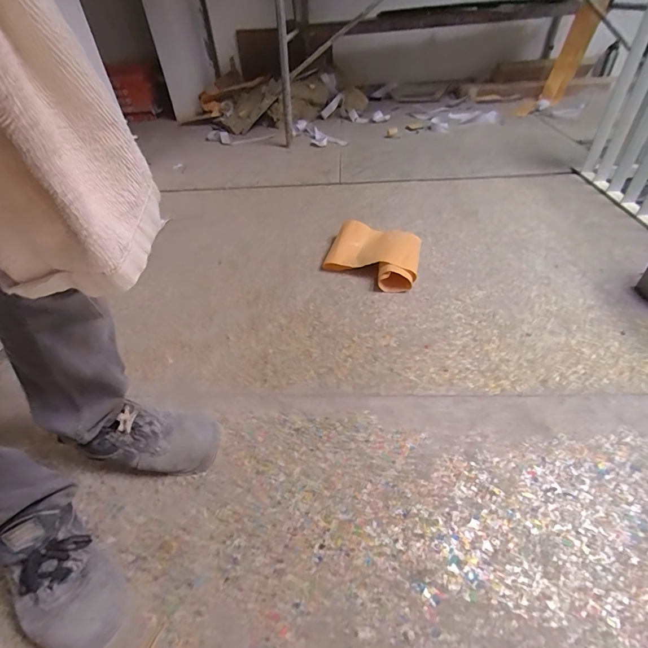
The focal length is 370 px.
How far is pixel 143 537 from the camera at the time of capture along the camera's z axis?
0.597 meters

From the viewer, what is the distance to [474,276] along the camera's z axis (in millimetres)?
1050

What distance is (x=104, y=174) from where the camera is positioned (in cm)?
17.0

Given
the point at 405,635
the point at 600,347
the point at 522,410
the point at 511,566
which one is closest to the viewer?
the point at 405,635

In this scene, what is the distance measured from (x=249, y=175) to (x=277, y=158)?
0.617 ft

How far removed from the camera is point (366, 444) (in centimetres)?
69.3

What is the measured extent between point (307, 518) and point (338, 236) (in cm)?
85.2

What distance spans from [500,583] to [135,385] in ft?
2.581

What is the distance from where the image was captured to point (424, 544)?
0.566 m

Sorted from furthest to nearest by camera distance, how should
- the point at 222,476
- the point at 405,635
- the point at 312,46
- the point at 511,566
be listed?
the point at 312,46, the point at 222,476, the point at 511,566, the point at 405,635

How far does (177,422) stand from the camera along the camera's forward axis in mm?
682

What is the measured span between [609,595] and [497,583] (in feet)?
0.488

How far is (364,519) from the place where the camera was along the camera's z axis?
1.961ft

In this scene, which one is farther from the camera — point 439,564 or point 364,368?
point 364,368

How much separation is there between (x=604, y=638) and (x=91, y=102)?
753mm

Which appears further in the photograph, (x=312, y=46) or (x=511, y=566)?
(x=312, y=46)

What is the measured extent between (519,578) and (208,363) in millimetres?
713

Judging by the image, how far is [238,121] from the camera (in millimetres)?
2214

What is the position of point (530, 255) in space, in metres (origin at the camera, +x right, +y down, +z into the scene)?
(0.649, -0.214, 1.150)

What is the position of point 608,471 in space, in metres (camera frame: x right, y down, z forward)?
(0.495, 0.255, 0.635)

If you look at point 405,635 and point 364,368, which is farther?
point 364,368

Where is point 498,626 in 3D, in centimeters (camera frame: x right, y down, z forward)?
(23.3, 40.4, 48.8)

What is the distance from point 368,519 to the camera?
59.7 cm
